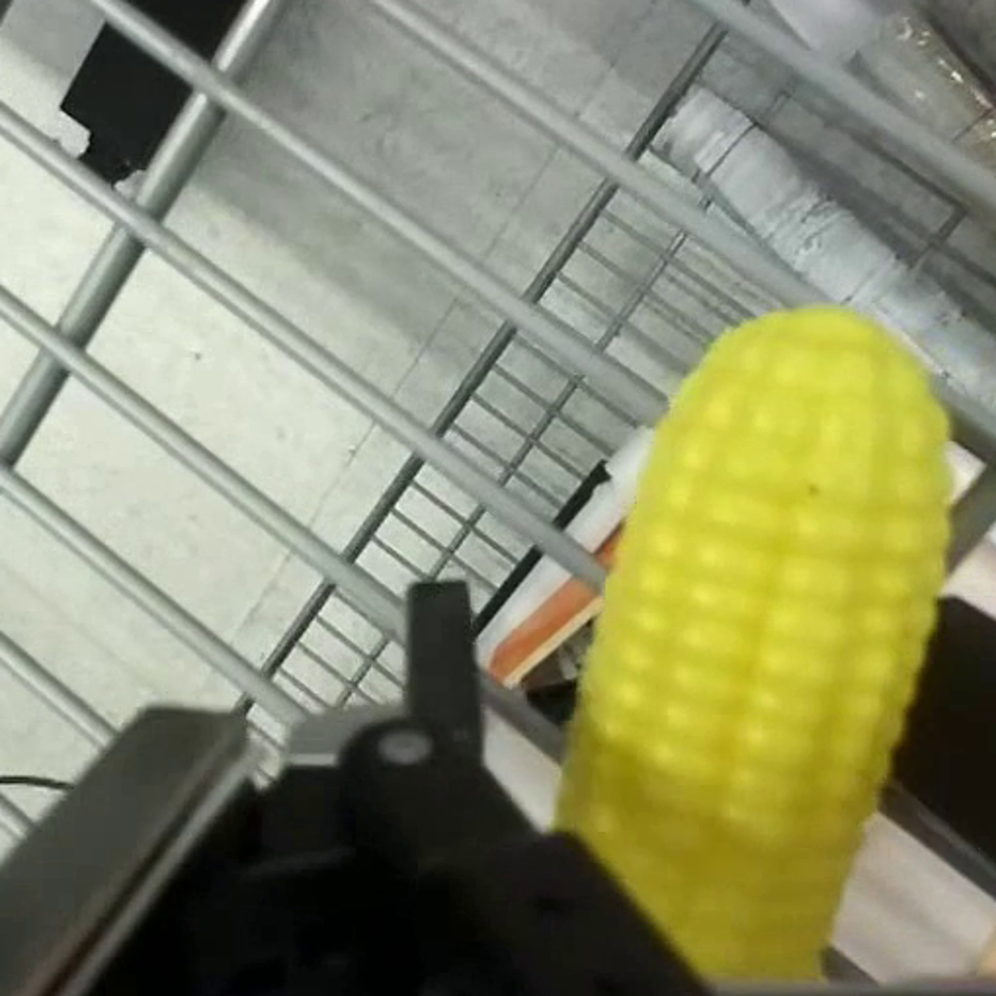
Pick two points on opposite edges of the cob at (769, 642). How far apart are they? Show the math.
Physical size ≈ 3.3 cm
Edges: (602, 592), (916, 687)
Size in the image = sqrt((916 - 602)^2 + (687 - 592)^2) = 328 px
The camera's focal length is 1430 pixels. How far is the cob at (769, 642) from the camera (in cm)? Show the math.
Distance from the camera = focal length * physical size / size in the image = 1430 * 3.3 / 328 = 14.4 cm
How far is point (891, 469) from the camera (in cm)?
13.7
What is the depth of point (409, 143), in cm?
87.1
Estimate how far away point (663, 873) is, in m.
0.149
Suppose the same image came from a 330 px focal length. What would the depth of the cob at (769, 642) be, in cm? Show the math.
Distance from the camera = focal length * physical size / size in the image = 330 * 3.3 / 328 = 3.3 cm
